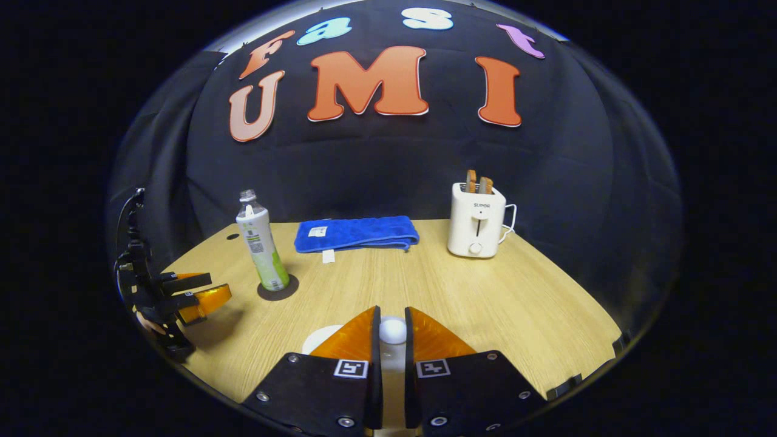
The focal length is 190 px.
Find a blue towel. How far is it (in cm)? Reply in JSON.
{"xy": [354, 233], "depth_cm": 56.1}
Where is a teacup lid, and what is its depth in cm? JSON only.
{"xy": [391, 331], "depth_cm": 11.5}
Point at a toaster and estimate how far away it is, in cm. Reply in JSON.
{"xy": [476, 221], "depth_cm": 42.6}
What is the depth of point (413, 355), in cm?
7.9
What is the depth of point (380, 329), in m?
0.118
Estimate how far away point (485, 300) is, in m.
0.307
